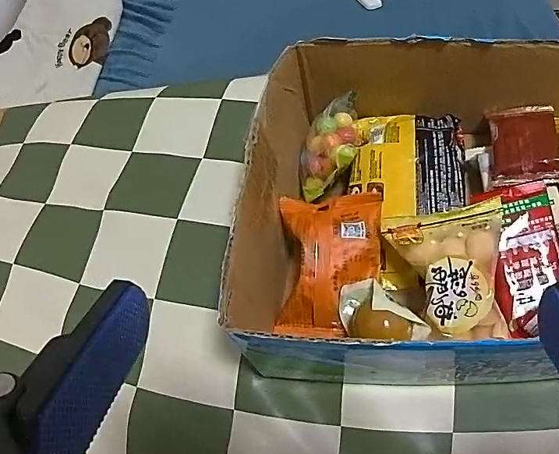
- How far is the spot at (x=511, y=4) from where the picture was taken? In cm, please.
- Around 102.7 cm.
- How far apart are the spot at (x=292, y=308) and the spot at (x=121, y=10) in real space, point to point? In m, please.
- Around 1.135 m.
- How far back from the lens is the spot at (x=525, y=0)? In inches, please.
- Around 40.4 in.
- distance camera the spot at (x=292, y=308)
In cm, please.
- Around 34.1 cm.
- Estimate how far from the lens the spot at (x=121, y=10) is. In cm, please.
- Around 116.9 cm.
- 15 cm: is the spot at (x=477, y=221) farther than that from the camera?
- Yes.
